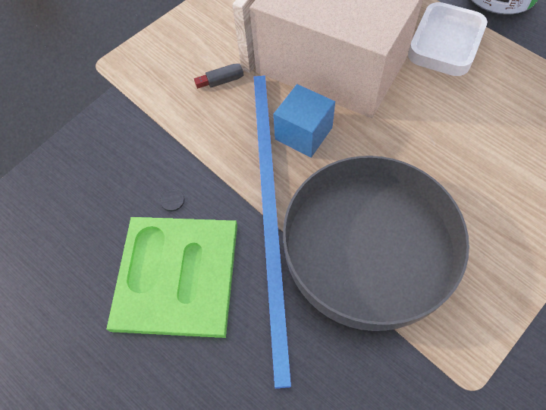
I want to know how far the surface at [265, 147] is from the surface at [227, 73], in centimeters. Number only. 9.0
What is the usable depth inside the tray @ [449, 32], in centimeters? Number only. 0.8
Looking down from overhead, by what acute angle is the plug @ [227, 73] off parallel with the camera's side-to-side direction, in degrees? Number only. 21
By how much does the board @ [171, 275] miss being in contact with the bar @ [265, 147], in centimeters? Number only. 2.1
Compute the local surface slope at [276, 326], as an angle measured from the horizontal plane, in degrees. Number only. 0
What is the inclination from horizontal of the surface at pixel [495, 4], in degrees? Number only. 90
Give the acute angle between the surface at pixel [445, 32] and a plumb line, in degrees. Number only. 90
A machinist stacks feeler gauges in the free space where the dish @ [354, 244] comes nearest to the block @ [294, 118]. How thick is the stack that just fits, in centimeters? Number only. 2.7
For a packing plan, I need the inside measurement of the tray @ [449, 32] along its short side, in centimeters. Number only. 4.9
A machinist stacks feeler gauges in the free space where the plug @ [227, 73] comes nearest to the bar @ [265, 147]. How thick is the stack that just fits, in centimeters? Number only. 1.1
